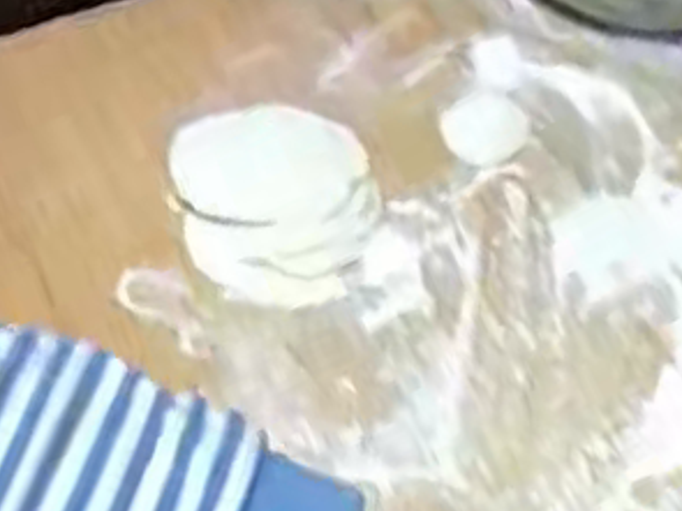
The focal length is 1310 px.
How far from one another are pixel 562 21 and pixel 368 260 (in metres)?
0.172

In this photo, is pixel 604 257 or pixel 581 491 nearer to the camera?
pixel 581 491

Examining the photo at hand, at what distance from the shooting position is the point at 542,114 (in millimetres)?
571

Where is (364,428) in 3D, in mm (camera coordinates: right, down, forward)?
(8, 60, 467)

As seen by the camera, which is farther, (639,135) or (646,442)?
(639,135)

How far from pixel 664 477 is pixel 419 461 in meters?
0.085

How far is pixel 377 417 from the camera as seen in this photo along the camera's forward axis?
18.51 inches

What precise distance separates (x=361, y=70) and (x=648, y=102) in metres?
0.125

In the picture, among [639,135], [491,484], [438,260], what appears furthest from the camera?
[639,135]

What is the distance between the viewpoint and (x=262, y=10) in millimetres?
586

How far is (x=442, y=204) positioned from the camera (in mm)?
533

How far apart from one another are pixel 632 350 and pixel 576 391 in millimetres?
30

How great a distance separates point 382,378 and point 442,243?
0.068 m

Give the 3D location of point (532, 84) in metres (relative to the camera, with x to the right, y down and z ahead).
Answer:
(0.084, -0.075, 0.580)

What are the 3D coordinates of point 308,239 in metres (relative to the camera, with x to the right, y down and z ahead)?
(-0.013, -0.006, 0.504)

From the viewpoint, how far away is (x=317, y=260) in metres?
0.502

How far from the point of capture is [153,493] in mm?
301

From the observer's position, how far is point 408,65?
582 millimetres

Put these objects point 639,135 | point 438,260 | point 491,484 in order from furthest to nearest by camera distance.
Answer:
point 639,135, point 438,260, point 491,484

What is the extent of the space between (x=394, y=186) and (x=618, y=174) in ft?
0.313

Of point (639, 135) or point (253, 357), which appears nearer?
point (253, 357)

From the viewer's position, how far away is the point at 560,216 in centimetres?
53.9

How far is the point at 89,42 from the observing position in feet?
1.862
